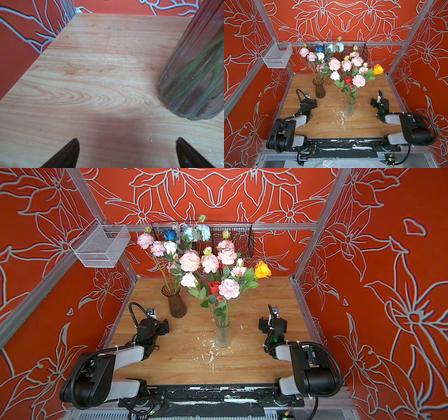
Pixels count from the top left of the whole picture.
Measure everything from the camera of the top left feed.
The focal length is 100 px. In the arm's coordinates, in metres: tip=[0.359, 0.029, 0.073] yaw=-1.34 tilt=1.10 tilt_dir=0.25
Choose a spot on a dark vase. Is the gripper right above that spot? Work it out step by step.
Dark vase: pixel (205, 69)
Spot straight below the gripper: (127, 150)
Gap right in the picture ~ 0.083 m
Gap up in the picture ~ 0.056 m
Picture right, in the arm's axes = (cos(yaw), sin(yaw)) = (cos(-1.34), sin(-1.34)) = (0.229, -0.973)
Picture up, in the arm's axes = (-sin(yaw), cos(yaw)) = (0.973, 0.229)
Move = gap right * picture right + gap up * picture up = 0.083 * (0.229, -0.973) + 0.056 * (0.973, 0.229) = (0.073, -0.068) m
Goal = tip + move = (0.359, 0.029) + (0.073, -0.068) = (0.432, -0.039) m
Distance to move = sqrt(0.073**2 + (-0.068)**2) = 0.100 m
Lined up (within 0.02 m)? 0.100 >= 0.02, so no
